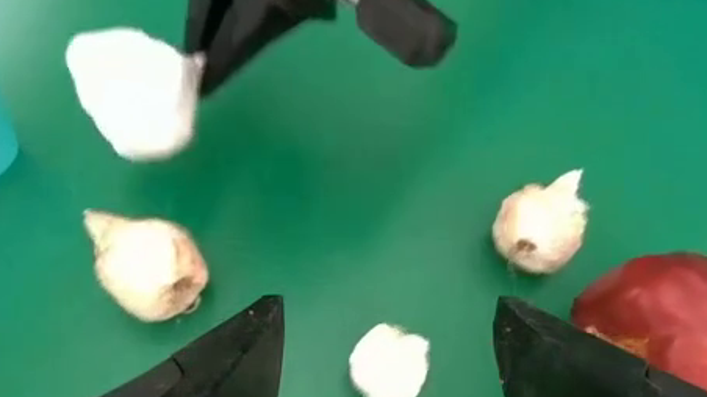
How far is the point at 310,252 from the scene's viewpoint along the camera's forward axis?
245 mm

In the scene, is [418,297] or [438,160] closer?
[418,297]

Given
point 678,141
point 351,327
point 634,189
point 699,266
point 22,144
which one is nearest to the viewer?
point 699,266

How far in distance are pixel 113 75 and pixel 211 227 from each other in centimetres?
8.2

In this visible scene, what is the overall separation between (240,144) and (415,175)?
0.319 feet

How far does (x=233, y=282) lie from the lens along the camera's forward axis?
23.1cm

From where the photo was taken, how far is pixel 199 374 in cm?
6.7

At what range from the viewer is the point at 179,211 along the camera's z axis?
0.814 ft

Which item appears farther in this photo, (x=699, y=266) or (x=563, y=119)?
(x=563, y=119)

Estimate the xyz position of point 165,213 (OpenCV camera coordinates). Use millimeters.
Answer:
(-94, 7, 247)

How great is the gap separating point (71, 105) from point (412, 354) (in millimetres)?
227

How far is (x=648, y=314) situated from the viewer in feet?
0.58

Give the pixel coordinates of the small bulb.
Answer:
[388,368]

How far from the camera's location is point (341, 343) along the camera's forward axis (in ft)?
0.73

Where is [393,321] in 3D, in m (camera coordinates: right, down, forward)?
(0.018, 0.057, 0.231)

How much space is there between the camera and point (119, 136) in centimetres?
20.5

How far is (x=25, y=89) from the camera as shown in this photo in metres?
0.28

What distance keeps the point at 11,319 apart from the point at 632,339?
9.68 inches
